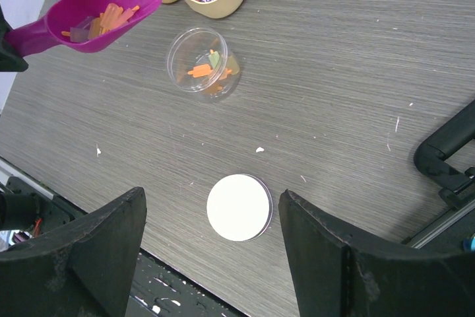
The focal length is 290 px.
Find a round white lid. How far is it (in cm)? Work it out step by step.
Position in the image: (239, 207)
Edge pixels: (239, 174), (239, 241)
Size in the image = 241 − 174 = 67 px
True size ≈ 8.2 cm
Distance = focal length × true size ÷ size in the image = 290 × 8.2 ÷ 67 = 35.5 cm
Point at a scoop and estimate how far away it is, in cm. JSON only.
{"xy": [93, 16], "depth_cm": 31.2}
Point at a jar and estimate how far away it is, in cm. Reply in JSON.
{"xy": [202, 63], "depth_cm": 40.3}
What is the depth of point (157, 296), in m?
0.39
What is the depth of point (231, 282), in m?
0.35
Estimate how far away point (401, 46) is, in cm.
31.3
